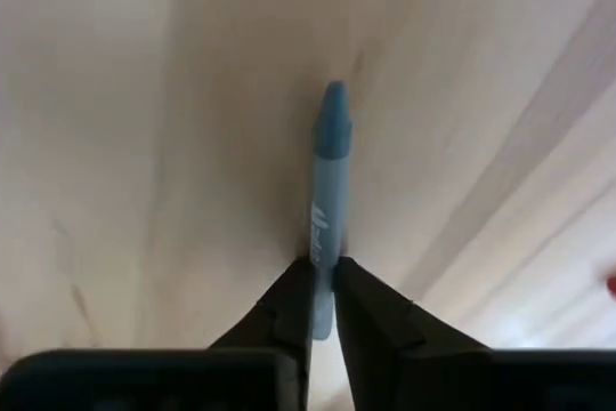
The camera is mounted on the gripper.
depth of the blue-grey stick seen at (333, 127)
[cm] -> Approximately 7.3 centimetres
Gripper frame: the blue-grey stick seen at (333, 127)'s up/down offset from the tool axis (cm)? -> Up 4.5 centimetres
